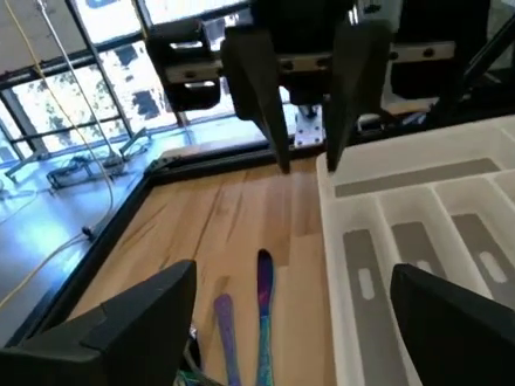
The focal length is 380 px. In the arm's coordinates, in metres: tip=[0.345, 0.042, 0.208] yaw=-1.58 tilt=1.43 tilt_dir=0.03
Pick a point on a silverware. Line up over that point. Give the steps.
Silverware: at (263, 281)
Going straight down, the gripper lands: below the picture
Offset right in the picture: about -0.061 m
Offset up in the picture: about 0.252 m
Picture right, in the arm's axes = (cos(yaw), sin(yaw)) = (cos(-1.58), sin(-1.58)) = (-0.009, -1.000)
Picture up, in the arm's axes = (-sin(yaw), cos(yaw)) = (1.000, -0.009)
Move = offset right * picture right + offset up * picture up = -0.061 * (-0.009, -1.000) + 0.252 * (1.000, -0.009) = (0.253, 0.059) m
New position = tip + move = (0.345, 0.042) + (0.253, 0.059) = (0.598, 0.101) m
Distance to move = sqrt(0.253^2 + 0.059^2) = 0.260 m
Lined up before the move (within 0.02 m)? 0.260 >= 0.02, so no
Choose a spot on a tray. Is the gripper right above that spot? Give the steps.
Tray: at (445, 234)
Going straight down, the gripper lands: below the picture
Offset right in the picture: about 0.139 m
Offset up in the picture: about 0.251 m
Picture right, in the arm's axes = (cos(yaw), sin(yaw)) = (cos(-1.58), sin(-1.58)) = (-0.009, -1.000)
Picture up, in the arm's axes = (-sin(yaw), cos(yaw)) = (1.000, -0.009)
Move = offset right * picture right + offset up * picture up = 0.139 * (-0.009, -1.000) + 0.251 * (1.000, -0.009) = (0.250, -0.141) m
New position = tip + move = (0.345, 0.042) + (0.250, -0.141) = (0.595, -0.099) m
Distance to move = sqrt(0.250^2 + (-0.141)^2) = 0.287 m
Lined up (within 0.02 m)? 0.287 >= 0.02, so no
